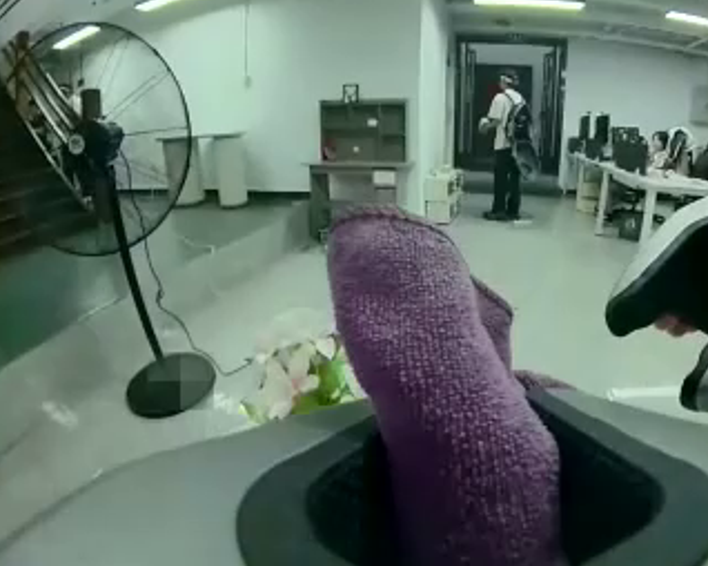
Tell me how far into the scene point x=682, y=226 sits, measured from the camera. roughly 128mm
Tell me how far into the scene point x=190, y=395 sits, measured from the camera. roughly 1504mm
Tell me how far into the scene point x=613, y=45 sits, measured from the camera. roughly 3094mm
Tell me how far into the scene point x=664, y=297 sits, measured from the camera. roughly 140mm
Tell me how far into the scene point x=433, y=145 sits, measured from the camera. roughly 3552mm
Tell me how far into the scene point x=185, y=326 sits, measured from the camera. roughly 2113mm
